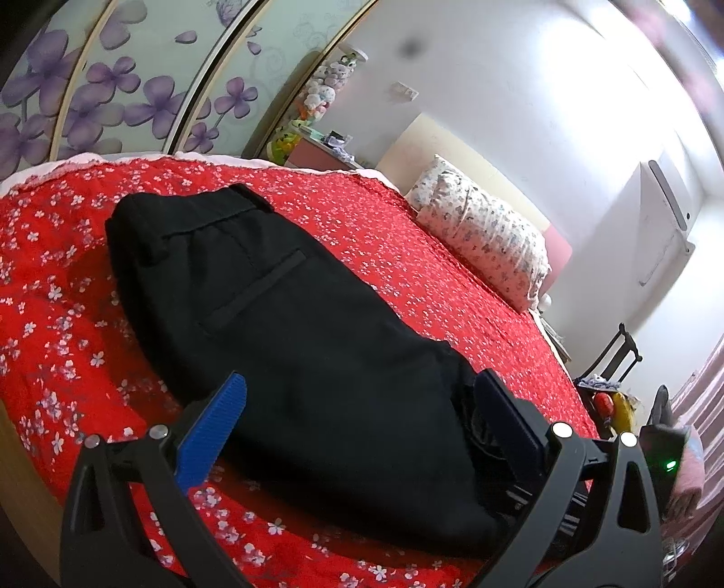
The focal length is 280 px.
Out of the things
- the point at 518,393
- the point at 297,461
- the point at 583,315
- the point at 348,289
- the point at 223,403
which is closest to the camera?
the point at 223,403

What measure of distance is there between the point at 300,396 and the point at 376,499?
2.88 inches

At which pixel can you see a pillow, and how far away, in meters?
(488, 230), 1.110 meters

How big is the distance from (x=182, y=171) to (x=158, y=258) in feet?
0.72

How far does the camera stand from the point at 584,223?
5.184 feet

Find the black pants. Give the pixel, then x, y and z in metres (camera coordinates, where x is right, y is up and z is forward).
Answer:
(280,316), at (-0.053, -0.013, 0.178)

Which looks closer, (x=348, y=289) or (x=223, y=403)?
(x=223, y=403)

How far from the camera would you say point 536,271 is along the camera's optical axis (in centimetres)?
111.2

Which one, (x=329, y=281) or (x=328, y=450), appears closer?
(x=328, y=450)

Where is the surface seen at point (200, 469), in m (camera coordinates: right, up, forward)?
(-0.050, -0.053, 0.063)

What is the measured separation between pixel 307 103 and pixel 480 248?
4.845 feet

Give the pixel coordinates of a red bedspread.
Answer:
(453, 281)

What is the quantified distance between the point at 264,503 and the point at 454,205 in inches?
48.46

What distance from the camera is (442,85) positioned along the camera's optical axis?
1.49 m

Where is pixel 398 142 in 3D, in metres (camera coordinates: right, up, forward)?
(0.248, 1.023, 1.633)

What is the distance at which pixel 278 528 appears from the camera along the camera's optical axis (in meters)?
0.10

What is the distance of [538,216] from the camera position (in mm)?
1619

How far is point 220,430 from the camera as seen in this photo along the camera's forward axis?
8.2 centimetres

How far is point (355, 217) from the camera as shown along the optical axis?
63.7cm

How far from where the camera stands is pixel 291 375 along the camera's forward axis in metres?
0.15
